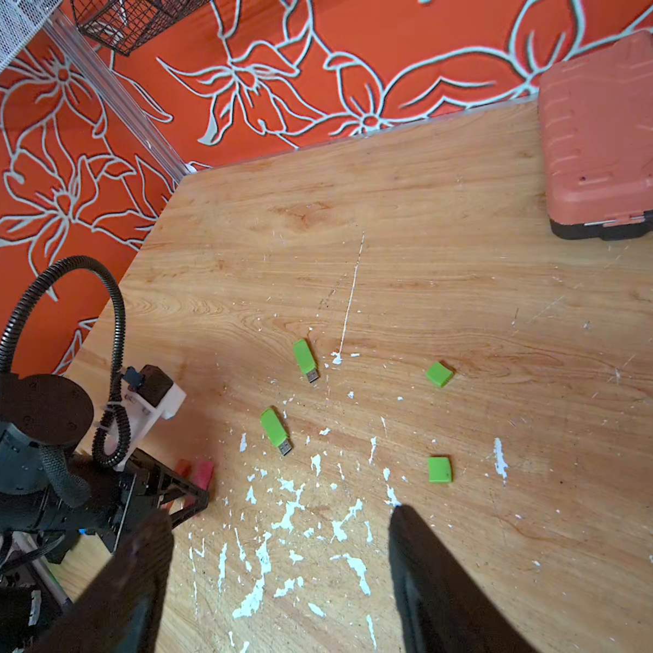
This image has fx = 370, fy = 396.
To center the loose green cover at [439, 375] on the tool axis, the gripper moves 144 millimetres to the right and 106 millimetres down.
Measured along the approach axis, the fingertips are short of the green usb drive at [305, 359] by 296 millimetres.
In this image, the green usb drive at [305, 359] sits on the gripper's right.
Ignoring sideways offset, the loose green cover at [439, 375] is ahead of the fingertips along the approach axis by 219 millimetres.
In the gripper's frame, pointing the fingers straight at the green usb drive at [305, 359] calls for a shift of 24 millimetres to the right and 140 millimetres down.
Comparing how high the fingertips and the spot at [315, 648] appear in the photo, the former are higher.
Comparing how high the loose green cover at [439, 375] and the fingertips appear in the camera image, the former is higher.
